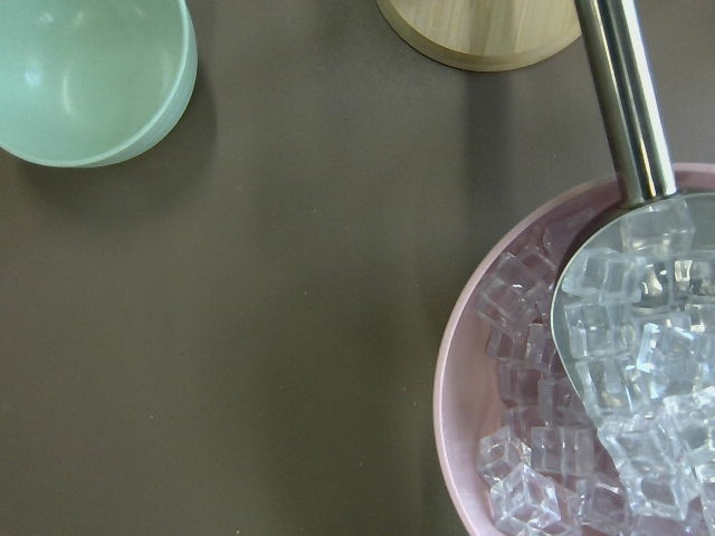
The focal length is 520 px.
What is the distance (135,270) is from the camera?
0.333m

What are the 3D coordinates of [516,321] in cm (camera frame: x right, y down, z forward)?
(7.8, 2.7, 25.5)

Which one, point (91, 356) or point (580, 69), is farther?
point (91, 356)

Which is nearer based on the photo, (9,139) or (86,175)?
(9,139)

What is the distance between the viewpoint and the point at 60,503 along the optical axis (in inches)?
13.08

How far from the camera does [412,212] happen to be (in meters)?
0.318

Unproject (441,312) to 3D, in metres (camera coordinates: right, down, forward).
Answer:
(0.050, 0.028, 0.315)

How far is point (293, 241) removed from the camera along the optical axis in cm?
32.4

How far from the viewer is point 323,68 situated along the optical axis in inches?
12.83

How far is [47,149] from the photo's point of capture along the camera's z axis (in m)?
0.300

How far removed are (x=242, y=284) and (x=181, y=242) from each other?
1.90 inches

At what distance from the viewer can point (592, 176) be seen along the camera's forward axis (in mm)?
309

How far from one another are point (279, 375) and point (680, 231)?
228 millimetres

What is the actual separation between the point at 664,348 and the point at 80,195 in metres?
0.342

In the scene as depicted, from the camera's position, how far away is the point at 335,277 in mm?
321

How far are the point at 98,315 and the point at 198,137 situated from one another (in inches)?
5.18

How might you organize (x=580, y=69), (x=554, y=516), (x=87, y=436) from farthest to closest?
(x=87, y=436)
(x=580, y=69)
(x=554, y=516)

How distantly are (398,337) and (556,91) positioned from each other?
0.178 meters

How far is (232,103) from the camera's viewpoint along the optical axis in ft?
1.084

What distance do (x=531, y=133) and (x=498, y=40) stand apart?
0.189 feet

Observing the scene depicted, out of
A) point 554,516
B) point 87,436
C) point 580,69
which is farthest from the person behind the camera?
point 87,436

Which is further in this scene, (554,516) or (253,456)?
(253,456)

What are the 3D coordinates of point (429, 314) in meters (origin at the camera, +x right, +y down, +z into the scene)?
(0.043, 0.029, 0.315)
